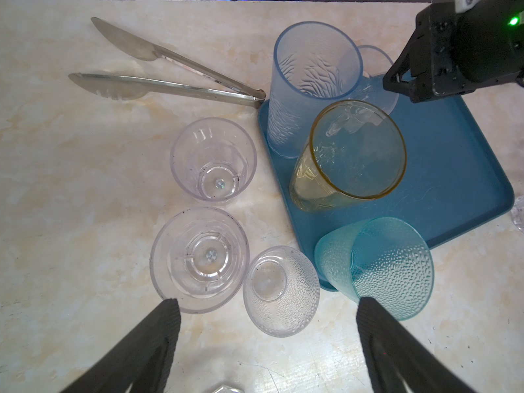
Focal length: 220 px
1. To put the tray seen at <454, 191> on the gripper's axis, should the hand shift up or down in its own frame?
Shift down.
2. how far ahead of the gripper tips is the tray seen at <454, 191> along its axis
It's 25.2 centimetres.
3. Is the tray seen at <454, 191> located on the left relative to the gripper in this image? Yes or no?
No
